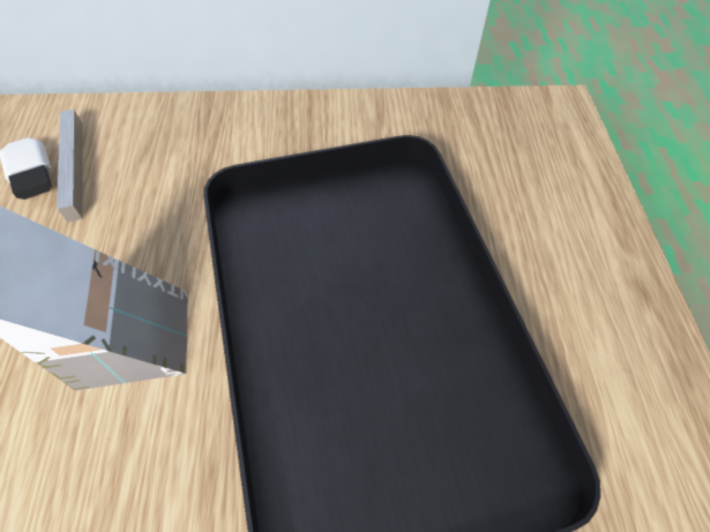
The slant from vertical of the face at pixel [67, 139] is 87 deg.
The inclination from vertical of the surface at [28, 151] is 90 deg.
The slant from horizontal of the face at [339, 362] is 0 deg.
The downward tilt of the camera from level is 58 deg.
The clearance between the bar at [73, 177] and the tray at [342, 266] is 77 millimeters.
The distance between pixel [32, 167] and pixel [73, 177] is 32 millimeters.
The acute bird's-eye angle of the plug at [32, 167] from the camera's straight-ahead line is 29 deg.
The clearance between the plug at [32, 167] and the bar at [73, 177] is 7 millimeters.
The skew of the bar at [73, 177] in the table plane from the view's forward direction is 17 deg.
